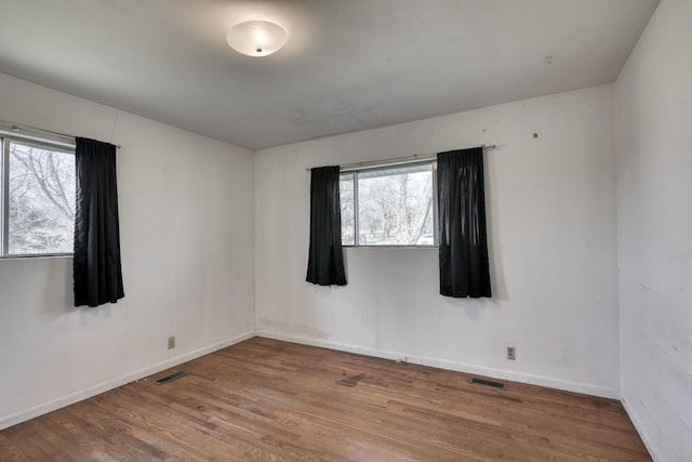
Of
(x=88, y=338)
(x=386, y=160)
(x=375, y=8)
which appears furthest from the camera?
(x=386, y=160)

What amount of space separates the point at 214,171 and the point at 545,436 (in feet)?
13.2

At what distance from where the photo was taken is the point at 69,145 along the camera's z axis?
2.71 m

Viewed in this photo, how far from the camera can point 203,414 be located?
2.47m

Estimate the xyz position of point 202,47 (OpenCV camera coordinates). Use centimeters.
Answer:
(-89, -115, 205)

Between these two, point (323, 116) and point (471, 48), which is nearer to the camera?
point (471, 48)

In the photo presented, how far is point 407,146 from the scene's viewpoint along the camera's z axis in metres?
3.49

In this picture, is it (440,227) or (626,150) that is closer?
(626,150)

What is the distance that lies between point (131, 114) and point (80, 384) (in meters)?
2.42

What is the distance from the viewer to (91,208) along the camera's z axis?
8.95 ft

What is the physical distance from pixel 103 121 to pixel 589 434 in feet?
14.6

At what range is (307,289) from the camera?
4.12 m

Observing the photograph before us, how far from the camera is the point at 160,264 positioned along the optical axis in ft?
11.1

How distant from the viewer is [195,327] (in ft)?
12.2

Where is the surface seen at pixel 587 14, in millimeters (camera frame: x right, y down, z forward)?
(1332, -1192, 1813)

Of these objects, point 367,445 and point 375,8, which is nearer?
point 375,8

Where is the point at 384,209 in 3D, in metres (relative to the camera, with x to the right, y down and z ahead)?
(0.43, -0.24, 3.66)

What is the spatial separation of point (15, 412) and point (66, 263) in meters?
1.09

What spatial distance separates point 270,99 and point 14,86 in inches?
72.0

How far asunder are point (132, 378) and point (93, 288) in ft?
3.20

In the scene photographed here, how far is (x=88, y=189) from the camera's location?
2.73 m

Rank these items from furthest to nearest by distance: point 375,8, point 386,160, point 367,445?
1. point 386,160
2. point 367,445
3. point 375,8

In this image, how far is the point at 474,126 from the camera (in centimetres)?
316
